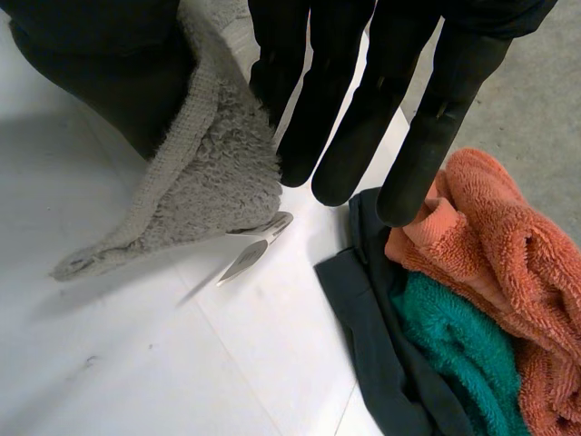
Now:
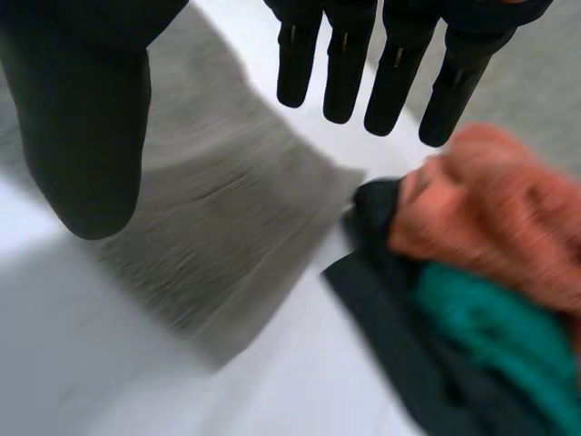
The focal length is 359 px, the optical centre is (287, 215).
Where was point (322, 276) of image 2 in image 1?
[317, 268]
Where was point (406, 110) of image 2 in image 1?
[403, 111]
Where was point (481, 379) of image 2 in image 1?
[438, 382]
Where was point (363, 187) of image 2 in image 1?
[369, 191]
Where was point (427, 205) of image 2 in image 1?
[432, 226]
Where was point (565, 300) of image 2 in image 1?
[528, 331]
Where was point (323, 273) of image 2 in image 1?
[315, 266]
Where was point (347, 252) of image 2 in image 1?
[340, 248]
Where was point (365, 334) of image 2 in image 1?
[345, 327]
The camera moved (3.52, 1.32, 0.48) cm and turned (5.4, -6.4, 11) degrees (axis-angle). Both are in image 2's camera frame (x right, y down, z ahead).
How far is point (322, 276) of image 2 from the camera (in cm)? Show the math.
In image 1: (317, 268)
Lens distortion: small
With the camera's turn undone = (317, 268) rotated by (-5.4, 6.4, -11) degrees = (372, 293)
Shift in x = 372 - 322 = 50 px
Pixels from centre = 372 - 287 = 85 px
Depth = (focal length * move right - pixels from centre * move ahead) / shift = (359 * 3.52 - 85 * 0.48) / 50 = (1263.68 - 40.8) / 50 = 1222.88 / 50 = 24.5 cm
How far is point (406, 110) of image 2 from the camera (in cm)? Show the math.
In image 1: (403, 111)
Lens distortion: small
With the camera's turn undone = (403, 111) rotated by (-5.4, 6.4, -11) degrees = (426, 119)
Shift in x = 426 - 406 = 20 px
Pixels from centre = 426 - 287 = 139 px
Depth = (focal length * move right - pixels from centre * move ahead) / shift = (359 * 3.52 - 139 * 0.48) / 20 = (1263.68 - 66.72) / 20 = 1196.96 / 20 = 59.8 cm
